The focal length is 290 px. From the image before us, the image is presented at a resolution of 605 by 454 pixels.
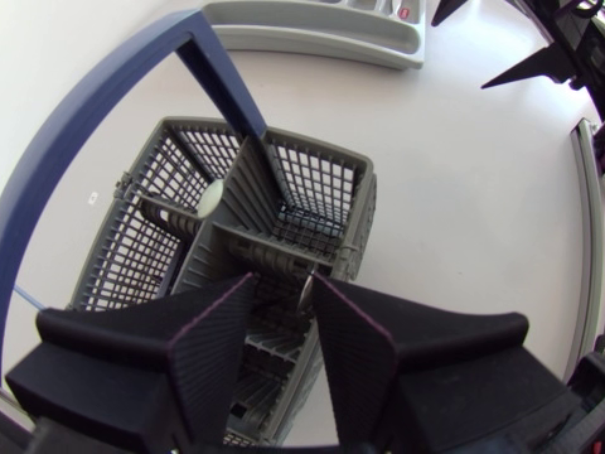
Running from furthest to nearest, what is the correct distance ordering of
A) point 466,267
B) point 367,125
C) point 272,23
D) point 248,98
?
point 272,23
point 367,125
point 466,267
point 248,98

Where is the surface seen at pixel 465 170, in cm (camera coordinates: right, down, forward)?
(17.3, -5.5, 26.2)

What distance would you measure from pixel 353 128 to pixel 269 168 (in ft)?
0.478

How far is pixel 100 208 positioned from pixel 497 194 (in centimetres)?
47.1

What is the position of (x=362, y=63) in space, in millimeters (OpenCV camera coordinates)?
(82, -211, 325)

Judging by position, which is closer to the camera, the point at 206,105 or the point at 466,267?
the point at 466,267

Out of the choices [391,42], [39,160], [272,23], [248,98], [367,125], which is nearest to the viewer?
[39,160]

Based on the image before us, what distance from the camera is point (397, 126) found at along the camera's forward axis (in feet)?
0.943

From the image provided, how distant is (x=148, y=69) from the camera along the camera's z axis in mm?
70

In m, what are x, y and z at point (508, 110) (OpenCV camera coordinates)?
(0.273, -0.144, 0.279)

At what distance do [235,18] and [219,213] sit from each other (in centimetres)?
39.9

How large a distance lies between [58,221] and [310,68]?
1.394 ft

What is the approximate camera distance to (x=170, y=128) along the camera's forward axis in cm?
17.8

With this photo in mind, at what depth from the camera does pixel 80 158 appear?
344 mm

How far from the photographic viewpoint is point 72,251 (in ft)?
0.949

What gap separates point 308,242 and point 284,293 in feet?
0.156

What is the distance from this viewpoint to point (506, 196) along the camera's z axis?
247mm

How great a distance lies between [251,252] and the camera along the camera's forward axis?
0.164 m

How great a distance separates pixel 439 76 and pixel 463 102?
0.051m

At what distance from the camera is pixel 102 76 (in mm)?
58

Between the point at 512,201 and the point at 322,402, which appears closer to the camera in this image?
the point at 322,402

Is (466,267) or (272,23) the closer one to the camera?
(466,267)

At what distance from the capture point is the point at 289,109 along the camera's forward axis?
1.025ft
